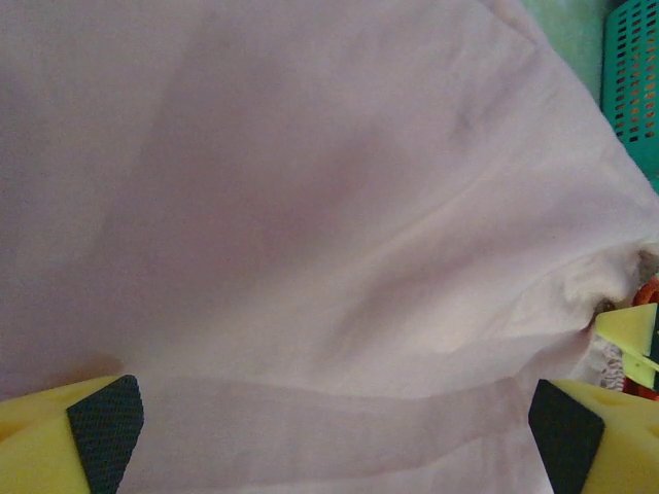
**Question:** ok so pixel (187, 261) and pixel (310, 80), which one is further away from the camera in this shot
**Answer:** Pixel (310, 80).

**Question:** What's the z-distance of pixel (169, 319) from the camera?
**Answer:** About 5.1 inches.

**Question:** Is pixel (216, 18) more remote from the camera than pixel (25, 289)? True or false?
**Answer:** True.

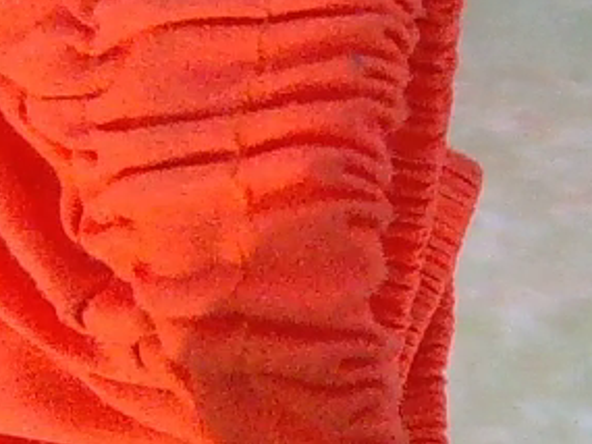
**Question:** ok so pixel (493, 150) and pixel (32, 386), which one is further away from the camera in this shot
**Answer:** Pixel (493, 150).

**Question:** What's the z-distance of pixel (580, 25) from the camera?
**Answer:** About 12.6 inches.

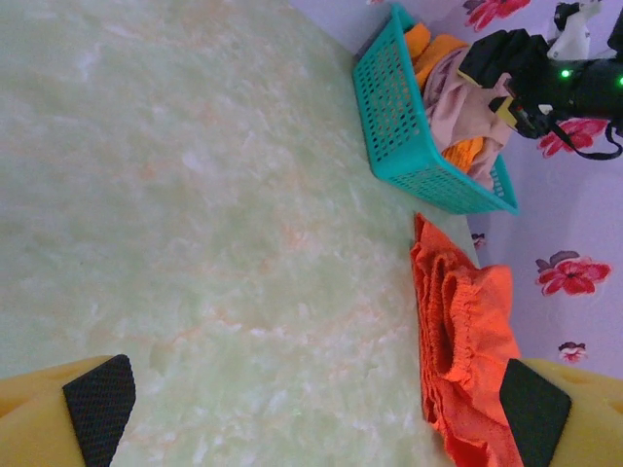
**Question:** What's the z-distance of pixel (227, 40) from the camera?
**Answer:** About 15.7 inches.

